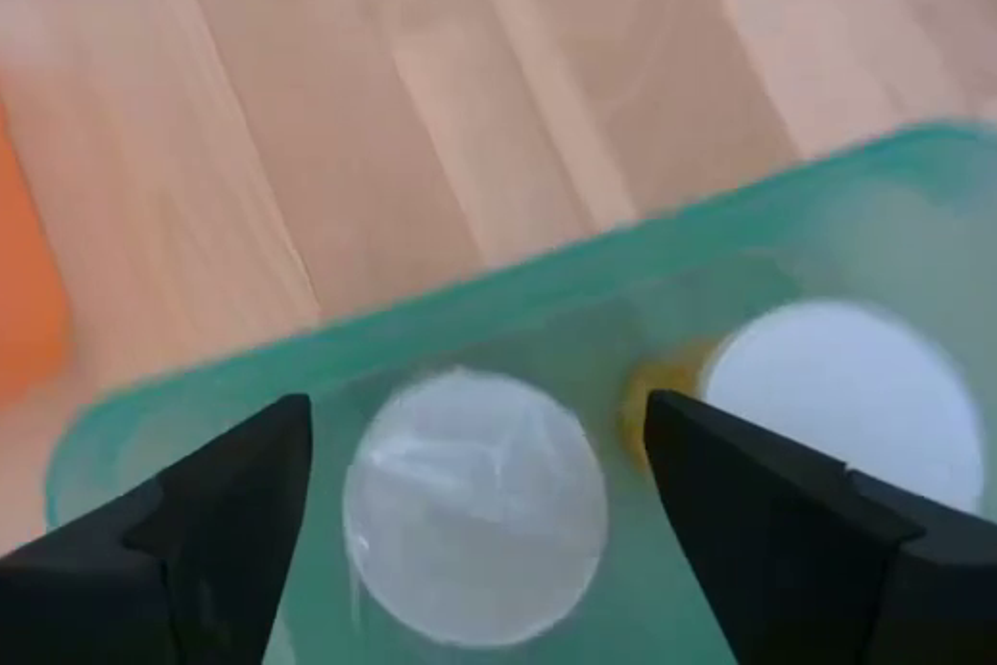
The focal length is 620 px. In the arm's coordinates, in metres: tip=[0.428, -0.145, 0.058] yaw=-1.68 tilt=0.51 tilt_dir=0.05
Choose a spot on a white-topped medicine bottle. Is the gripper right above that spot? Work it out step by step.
White-topped medicine bottle: at (475, 512)
Spot straight below the gripper: (488, 427)
Gap right in the image ≈ -0.002 m
Gap up in the image ≈ -0.013 m
Image right, in the arm's axes = (cos(yaw), sin(yaw)) = (cos(-1.68), sin(-1.68)) = (-0.109, -0.994)
Image up, in the arm's axes = (-sin(yaw), cos(yaw)) = (0.994, -0.109)
Move = gap right × image right + gap up × image up = -0.002 × (-0.109, -0.994) + (-0.013) × (0.994, -0.109) = (-0.013, 0.003) m
Goal = tip + move = (0.428, -0.145) + (-0.013, 0.003) = (0.415, -0.142) m
Length of the move = √((-0.013)² + 0.003²) = 0.013 m
Lined up (within 0.02 m)? 0.013 < 0.02, so yes
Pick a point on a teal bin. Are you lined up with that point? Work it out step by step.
Teal bin: at (390, 323)
Spot straight below the gripper: (488, 427)
Gap right in the image ≈ -0.026 m
Gap up in the image ≈ 0.026 m
Image right, in the arm's axes = (cos(yaw), sin(yaw)) = (cos(-1.68), sin(-1.68)) = (-0.109, -0.994)
Image up, in the arm's axes = (-sin(yaw), cos(yaw)) = (0.994, -0.109)
Move = gap right × image right + gap up × image up = -0.026 × (-0.109, -0.994) + 0.026 × (0.994, -0.109) = (0.029, 0.023) m
Goal = tip + move = (0.428, -0.145) + (0.029, 0.023) = (0.457, -0.122) m
Length of the move = √(0.029² + 0.023²) = 0.037 m
Lined up (within 0.02 m)? 0.037 ≥ 0.02, so no
